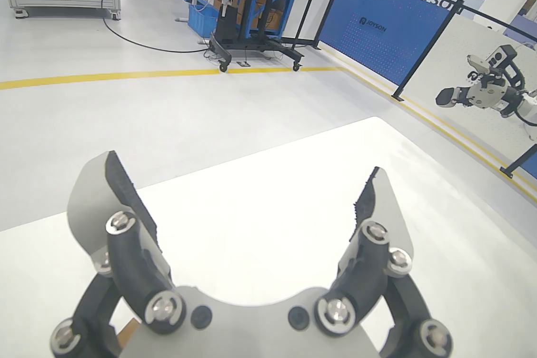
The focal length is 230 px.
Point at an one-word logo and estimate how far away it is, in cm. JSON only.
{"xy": [364, 21], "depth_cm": 300.8}
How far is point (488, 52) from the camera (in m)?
2.13
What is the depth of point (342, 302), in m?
0.06
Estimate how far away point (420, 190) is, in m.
0.54
